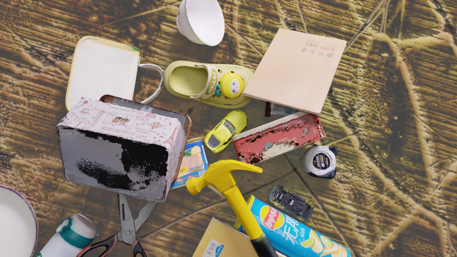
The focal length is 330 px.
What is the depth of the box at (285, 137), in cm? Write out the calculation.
Edges: (236, 152), (320, 122)
Actual size ≈ 17.1 cm
Size in the image = √((320 - 236)² + (152 - 122)²) = 89 px
Distance from the camera = focal length · actual size / size in the image = 330 · 17.1 / 89 = 63.4 cm
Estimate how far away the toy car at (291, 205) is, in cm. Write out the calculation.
Edges: (270, 191), (311, 215)
Actual size ≈ 9.4 cm
Size in the image = √((311 - 270)² + (215 - 191)²) = 48 px
Distance from the camera = focal length · actual size / size in the image = 330 · 9.4 / 48 = 64.6 cm
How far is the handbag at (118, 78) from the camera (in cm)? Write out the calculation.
Edges: (69, 74), (163, 74)
Actual size ≈ 19.3 cm
Size in the image = 163 - 69 = 94 px
Distance from the camera = focal length · actual size / size in the image = 330 · 19.3 / 94 = 67.8 cm
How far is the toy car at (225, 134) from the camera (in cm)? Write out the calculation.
Edges: (208, 148), (245, 113)
Actual size ≈ 10.3 cm
Size in the image = √((245 - 208)² + (148 - 113)²) = 51 px
Distance from the camera = focal length · actual size / size in the image = 330 · 10.3 / 51 = 66.6 cm
